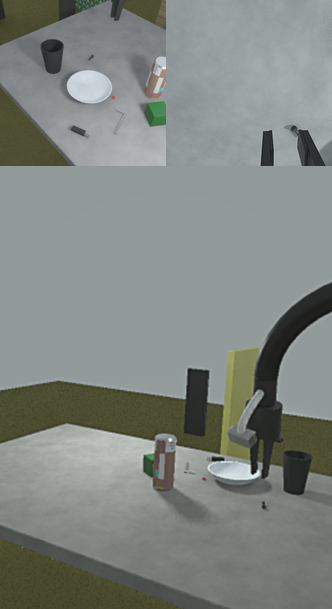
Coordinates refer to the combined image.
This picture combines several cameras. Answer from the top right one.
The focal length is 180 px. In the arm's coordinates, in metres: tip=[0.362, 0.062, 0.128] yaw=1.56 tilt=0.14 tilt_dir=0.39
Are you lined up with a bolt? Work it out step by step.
Bolt: at (294, 130)
Where the gripper would land: (269, 73)
Error right in the picture ≈ 0.038 m
Error up in the picture ≈ -0.094 m
Picture right, in the arm's axes = (cos(yaw), sin(yaw)) = (cos(1.56), sin(1.56)) = (0.011, 1.000)
Picture up, in the arm's axes = (-sin(yaw), cos(yaw)) = (-1.000, 0.011)
Move = error right · picture right + error up · picture up = 0.038 · (0.011, 1.000) + (-0.094) · (-1.000, 0.011) = (0.094, 0.037) m
New position = tip + move = (0.362, 0.062) + (0.094, 0.037) = (0.456, 0.099) m
Length of the move = √(0.094² + 0.037²) = 0.101 m
Lined up (within 0.02 m)? 0.101 ≥ 0.02, so no
